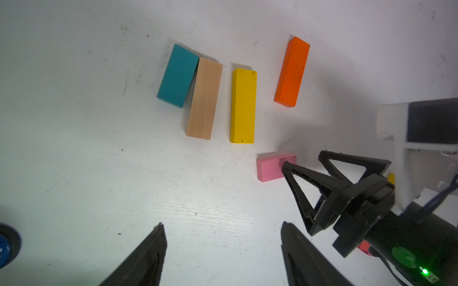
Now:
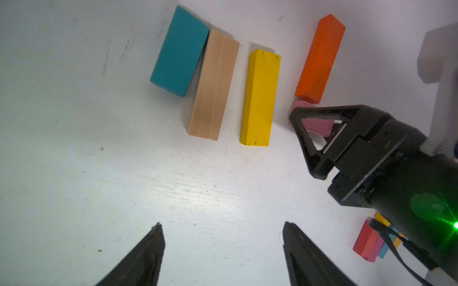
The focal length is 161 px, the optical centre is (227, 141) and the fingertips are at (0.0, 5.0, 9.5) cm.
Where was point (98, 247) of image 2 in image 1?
[118, 230]
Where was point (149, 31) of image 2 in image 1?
[155, 63]
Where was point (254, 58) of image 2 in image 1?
[235, 75]
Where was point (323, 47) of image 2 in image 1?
[292, 61]
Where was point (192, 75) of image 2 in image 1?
[188, 91]
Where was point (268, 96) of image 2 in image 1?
[248, 102]
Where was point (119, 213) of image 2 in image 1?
[134, 202]
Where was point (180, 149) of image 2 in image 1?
[181, 148]
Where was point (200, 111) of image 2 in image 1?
[195, 118]
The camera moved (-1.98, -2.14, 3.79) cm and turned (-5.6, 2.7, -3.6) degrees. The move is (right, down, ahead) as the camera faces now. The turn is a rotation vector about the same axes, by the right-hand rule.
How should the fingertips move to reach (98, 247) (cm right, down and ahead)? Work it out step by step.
Match in image 1: (118, 230)
Lens distortion: small
With the camera's turn undone = (118, 230) rotated by (5.6, -2.7, 3.6) degrees = (107, 206)
Parallax in y = 206 - 247 = -41 px
Pixels from centre = 206 - 141 = 65 px
Depth = (focal length * move down - pixels from centre * move ahead) / parallax = (161 * (-2.14) - 65 * 3.79) / (-41) = (-344.54 - 246.35) / (-41) = -590.89 / (-41) = 14.4 cm
Right of the camera ≈ -11.6 cm
Down from the camera ≈ 9.0 cm
From the fingertips = (right, down, depth) - fingertips = (-11.6, 9.0, 14.4) - (0.0, 5.0, 9.5) = (-11.6, 4.0, 4.9) cm
Between the fingers? no
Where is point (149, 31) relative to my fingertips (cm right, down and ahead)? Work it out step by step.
Match in image 1: (155, 63)
Lens distortion: small
With the camera's turn undone = (155, 63) rotated by (5.6, -2.7, 3.6) degrees = (147, 35)
Parallax in y = 35 - 31 = 4 px, too small to triangulate
Depth by eye ≈ 13.2 cm
Right of the camera ≈ -6.4 cm
Down from the camera ≈ -8.4 cm
From the fingertips = (right, down, depth) - fingertips = (-6.4, -8.4, 13.2) - (0.0, 5.0, 9.5) = (-6.4, -13.4, 3.7) cm
Between the fingers? no
